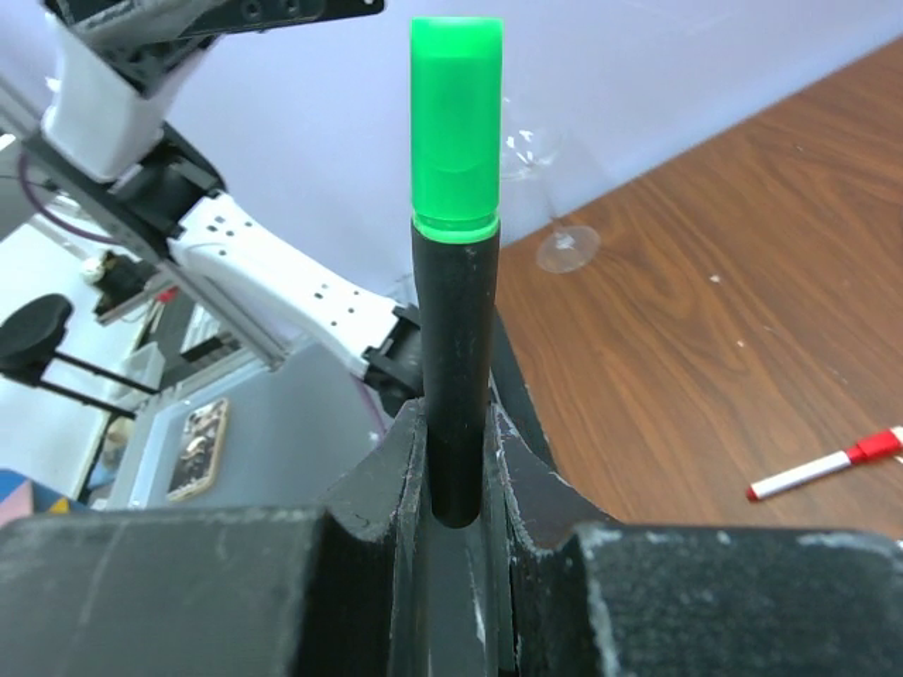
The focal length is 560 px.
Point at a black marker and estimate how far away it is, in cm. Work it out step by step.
Position in the image: (455, 353)
Opposite edges: (414, 273), (495, 273)
Apparent size = 495 - 414 = 81 px
Physical size ≈ 1.5 cm
Depth = focal length × physical size / apparent size = 560 × 1.5 / 81 = 10.4 cm
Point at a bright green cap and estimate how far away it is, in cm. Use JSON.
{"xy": [456, 127], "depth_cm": 8.7}
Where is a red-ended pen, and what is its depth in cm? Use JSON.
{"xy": [826, 470], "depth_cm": 39.0}
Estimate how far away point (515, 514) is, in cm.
7.8
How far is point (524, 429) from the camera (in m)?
0.55
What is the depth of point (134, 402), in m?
2.43
